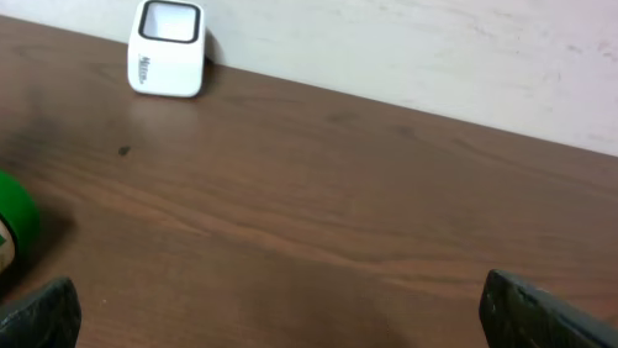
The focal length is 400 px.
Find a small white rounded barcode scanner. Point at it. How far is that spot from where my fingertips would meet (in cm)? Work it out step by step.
Where the fingertips would meet: pixel (271, 312), depth ≈ 9.5 cm
Small white rounded barcode scanner: pixel (168, 30), depth ≈ 49.3 cm
Forward = object depth - fingertip depth = 49.3 - 9.5 = 39.8 cm
Right of the fingertips ≈ -12.9 cm
Down from the fingertips ≈ -20.1 cm
Distance = √(forward² + right² + down²) = √(39.8² + (-12.9)² + (-20.1)²) = 46.4 cm
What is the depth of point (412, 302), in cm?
29.2
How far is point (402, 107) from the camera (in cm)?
57.5
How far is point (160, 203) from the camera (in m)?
0.338
